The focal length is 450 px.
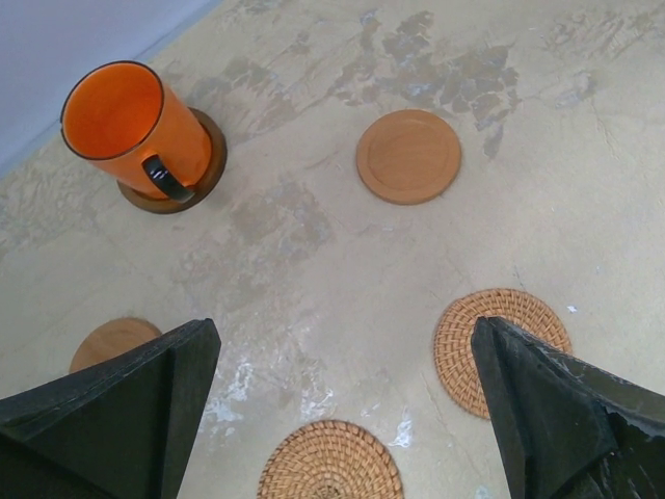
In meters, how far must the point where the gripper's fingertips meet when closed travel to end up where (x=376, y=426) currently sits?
0.212

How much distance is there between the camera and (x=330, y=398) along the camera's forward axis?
344 mm

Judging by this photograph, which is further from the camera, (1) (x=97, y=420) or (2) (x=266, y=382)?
(2) (x=266, y=382)

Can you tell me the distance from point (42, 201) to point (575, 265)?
499 millimetres

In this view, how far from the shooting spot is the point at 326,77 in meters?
0.434

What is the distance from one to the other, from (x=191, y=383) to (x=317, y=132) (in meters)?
0.324

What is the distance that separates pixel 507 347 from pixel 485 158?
11.28 inches

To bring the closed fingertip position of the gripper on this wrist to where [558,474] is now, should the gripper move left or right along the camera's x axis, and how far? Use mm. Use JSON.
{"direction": "right", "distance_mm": 41}

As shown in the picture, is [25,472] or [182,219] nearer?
[25,472]

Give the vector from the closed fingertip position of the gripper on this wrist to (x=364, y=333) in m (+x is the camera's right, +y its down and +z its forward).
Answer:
(0.021, 0.040, 0.204)

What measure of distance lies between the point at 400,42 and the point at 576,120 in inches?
7.06

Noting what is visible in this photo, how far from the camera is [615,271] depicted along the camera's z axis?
1.052ft

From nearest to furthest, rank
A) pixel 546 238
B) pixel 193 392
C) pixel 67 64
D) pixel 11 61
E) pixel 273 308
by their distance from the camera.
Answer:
pixel 193 392 → pixel 546 238 → pixel 273 308 → pixel 11 61 → pixel 67 64

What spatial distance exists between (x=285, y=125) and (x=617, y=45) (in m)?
0.309

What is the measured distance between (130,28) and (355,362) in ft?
1.396

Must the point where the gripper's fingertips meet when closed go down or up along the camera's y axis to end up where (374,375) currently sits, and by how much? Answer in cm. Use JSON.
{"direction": "down", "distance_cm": 7.1}

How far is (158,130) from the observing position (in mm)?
344

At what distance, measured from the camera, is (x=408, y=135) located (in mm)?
390

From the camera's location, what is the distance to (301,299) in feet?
1.224

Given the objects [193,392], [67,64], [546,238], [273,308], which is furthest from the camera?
[67,64]

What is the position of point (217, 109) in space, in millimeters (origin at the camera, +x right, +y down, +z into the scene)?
(-112, -138, 452)

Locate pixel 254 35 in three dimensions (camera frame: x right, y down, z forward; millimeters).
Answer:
(-80, -221, 471)

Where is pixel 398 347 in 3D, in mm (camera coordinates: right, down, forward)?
(52, 76, 343)

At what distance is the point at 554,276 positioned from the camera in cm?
33.1

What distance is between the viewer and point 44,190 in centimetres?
47.1

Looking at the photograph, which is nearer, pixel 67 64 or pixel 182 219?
pixel 182 219

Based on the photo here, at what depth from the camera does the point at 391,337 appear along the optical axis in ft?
1.138
